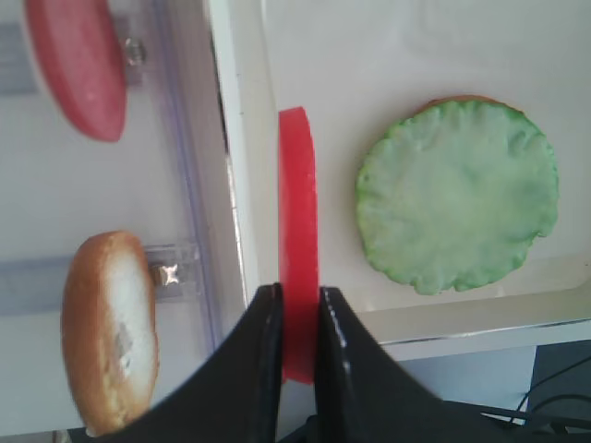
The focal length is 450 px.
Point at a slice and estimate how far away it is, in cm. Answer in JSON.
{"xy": [456, 189], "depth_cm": 25.3}
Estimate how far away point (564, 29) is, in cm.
25.0
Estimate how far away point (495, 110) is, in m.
0.241
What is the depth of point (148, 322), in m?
0.249
